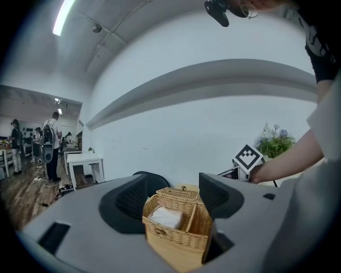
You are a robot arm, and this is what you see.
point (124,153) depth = 817 mm
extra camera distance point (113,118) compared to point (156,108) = 324 mm
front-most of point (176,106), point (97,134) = Point (176,106)
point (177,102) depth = 578 mm
